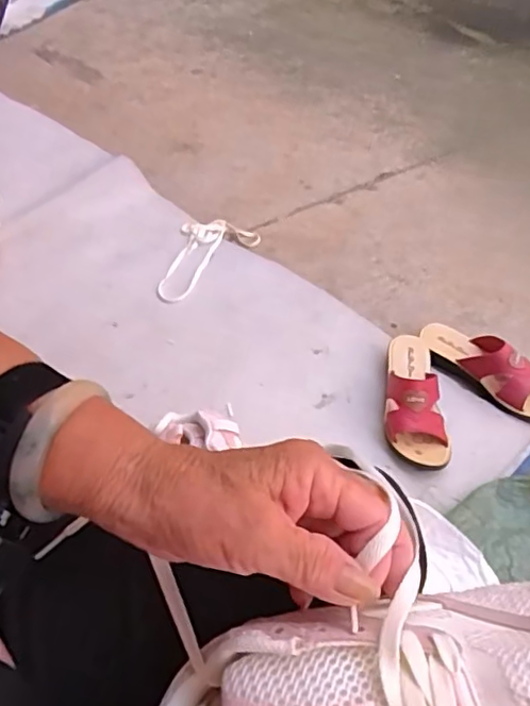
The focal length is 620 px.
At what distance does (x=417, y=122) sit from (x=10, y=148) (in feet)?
3.193

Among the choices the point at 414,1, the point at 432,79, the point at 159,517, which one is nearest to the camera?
the point at 159,517

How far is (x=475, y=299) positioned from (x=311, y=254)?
31.4 cm

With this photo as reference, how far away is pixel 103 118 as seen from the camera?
1.508 meters

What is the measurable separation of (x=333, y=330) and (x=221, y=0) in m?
1.493

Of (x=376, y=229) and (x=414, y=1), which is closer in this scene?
(x=376, y=229)

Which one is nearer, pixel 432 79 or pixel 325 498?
pixel 325 498

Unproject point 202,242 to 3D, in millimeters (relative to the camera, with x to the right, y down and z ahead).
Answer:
(-119, -212, 1202)

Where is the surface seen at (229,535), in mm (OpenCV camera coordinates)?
(-14, 70, 241)

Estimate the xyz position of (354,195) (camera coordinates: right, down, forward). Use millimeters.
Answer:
(189, -332, 1303)

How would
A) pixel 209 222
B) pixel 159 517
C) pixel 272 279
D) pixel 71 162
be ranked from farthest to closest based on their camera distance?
pixel 71 162, pixel 209 222, pixel 272 279, pixel 159 517

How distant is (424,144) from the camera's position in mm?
1435

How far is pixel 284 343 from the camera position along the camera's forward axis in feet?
3.432

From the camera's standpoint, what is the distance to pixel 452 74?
1690mm

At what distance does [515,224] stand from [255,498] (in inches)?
45.59

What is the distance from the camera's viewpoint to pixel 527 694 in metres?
0.236

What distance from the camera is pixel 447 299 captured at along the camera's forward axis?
110.5 cm

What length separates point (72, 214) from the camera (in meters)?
1.303

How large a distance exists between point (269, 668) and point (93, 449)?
0.117 metres

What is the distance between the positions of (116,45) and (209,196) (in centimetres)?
77.4

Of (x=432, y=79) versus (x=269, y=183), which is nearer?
(x=269, y=183)

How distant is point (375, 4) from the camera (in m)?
2.024

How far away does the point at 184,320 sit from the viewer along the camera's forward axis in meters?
1.093
